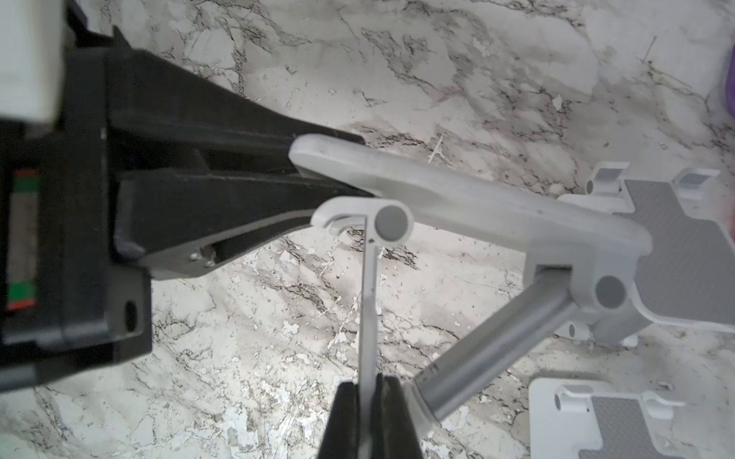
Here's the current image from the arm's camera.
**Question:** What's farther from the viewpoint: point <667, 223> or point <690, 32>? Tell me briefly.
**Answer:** Point <690, 32>, it's more distant.

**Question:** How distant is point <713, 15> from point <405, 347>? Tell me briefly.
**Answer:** Straight line: 14.8 in.

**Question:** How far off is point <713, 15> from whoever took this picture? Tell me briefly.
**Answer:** It's about 11.2 in away.

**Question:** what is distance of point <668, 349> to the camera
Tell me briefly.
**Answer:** Approximately 10.7 in.

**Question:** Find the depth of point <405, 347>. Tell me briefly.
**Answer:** It's about 11.5 in away.

